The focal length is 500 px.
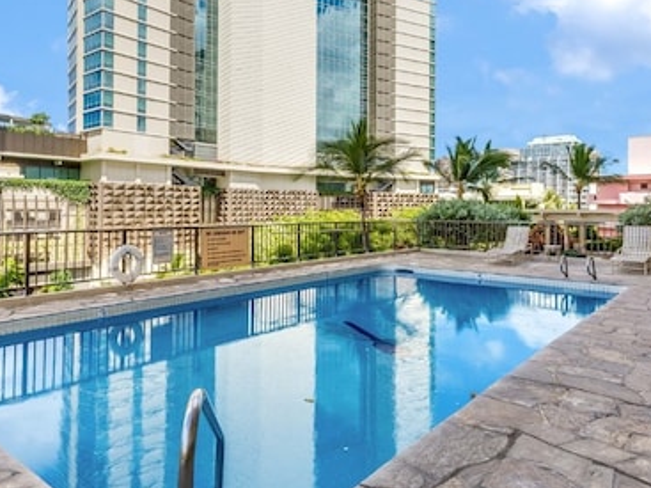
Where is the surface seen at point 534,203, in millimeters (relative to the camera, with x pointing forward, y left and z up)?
(31403, -12307, 2557)

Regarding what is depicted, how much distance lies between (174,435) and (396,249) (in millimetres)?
11304

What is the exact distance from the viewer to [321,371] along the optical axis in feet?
18.8

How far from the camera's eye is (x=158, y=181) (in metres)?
26.6

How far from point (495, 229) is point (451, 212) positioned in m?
1.31

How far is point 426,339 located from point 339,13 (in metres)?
32.3

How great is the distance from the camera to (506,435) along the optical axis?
3162 millimetres

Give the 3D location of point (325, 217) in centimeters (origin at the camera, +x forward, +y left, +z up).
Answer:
(1583, 7, 88)

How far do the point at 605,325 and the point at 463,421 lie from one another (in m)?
3.58

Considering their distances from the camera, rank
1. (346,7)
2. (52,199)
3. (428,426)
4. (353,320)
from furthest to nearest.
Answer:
(346,7), (52,199), (353,320), (428,426)

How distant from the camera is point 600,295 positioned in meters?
9.38

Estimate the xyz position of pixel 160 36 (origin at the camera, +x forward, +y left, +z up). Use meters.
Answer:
(27.74, 9.61, 12.05)

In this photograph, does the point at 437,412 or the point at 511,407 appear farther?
the point at 437,412

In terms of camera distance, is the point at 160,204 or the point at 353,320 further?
the point at 160,204

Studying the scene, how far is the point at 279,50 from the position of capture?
30.6 m

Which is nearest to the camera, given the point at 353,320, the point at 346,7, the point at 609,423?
the point at 609,423

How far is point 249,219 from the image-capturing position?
2909 centimetres

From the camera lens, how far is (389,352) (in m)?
6.55

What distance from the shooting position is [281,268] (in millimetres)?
10843

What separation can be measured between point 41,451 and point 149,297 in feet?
13.8

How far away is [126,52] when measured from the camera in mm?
26247

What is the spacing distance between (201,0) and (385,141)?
2133 centimetres

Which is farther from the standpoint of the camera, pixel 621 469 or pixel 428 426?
pixel 428 426
